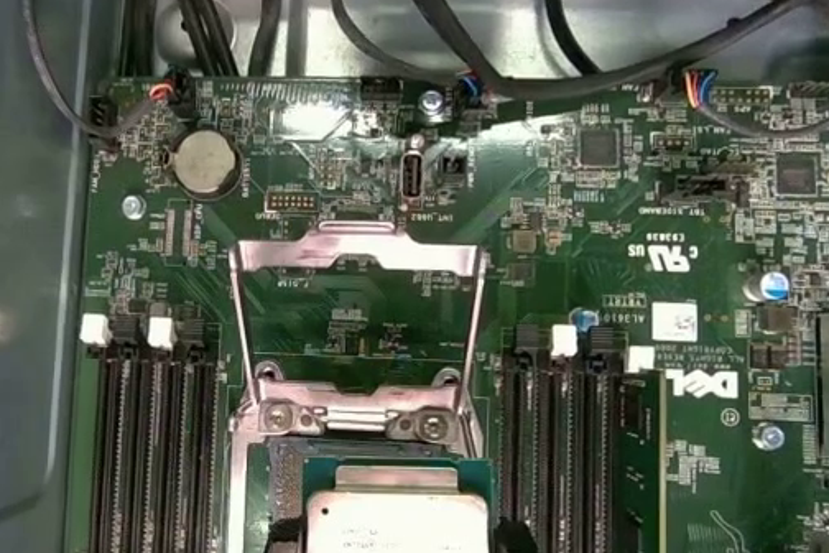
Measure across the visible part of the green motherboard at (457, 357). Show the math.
Real span ≈ 21.6 cm
Edges: (82, 334), (816, 380)
Span in the image = √((816 - 82)² + (380 - 334)²) = 735 px
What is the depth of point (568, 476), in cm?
18.9
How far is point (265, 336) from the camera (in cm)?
20.4
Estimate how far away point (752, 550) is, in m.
0.19
